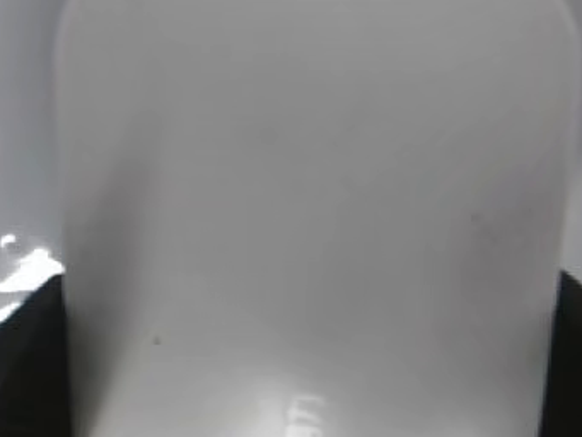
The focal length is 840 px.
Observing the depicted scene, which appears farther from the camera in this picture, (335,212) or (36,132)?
(36,132)

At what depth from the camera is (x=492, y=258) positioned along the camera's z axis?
10.1cm

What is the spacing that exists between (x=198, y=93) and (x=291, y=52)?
0.038 ft

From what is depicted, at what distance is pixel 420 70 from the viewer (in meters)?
0.095

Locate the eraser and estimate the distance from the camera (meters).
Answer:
(316, 197), 0.099 meters

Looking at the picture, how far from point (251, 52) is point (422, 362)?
0.043 m

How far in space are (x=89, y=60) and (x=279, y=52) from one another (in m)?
0.022

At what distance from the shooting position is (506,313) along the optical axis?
104mm

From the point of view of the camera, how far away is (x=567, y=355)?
10.0cm

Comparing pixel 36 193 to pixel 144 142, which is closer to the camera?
pixel 144 142

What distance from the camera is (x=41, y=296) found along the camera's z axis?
109mm

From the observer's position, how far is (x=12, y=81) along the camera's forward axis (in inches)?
5.22

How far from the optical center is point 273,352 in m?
0.105

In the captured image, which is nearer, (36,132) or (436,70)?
(436,70)

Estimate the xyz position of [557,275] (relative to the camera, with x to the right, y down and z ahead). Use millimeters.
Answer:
(33, 7, 103)

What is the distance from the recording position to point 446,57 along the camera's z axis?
3.71 inches

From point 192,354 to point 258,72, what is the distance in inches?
1.41

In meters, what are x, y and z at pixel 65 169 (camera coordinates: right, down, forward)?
(-0.027, -0.006, 0.100)
